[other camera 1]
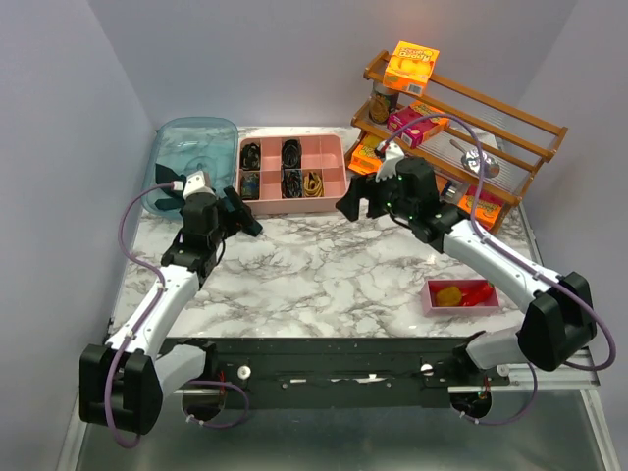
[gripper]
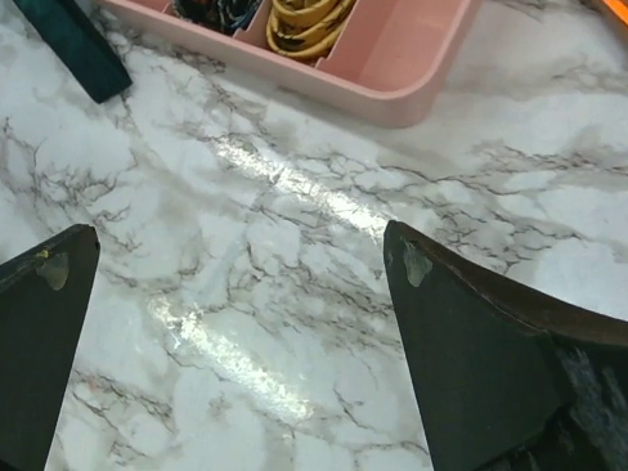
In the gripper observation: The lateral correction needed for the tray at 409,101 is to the right.
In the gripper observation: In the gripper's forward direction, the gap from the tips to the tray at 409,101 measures 5 in.
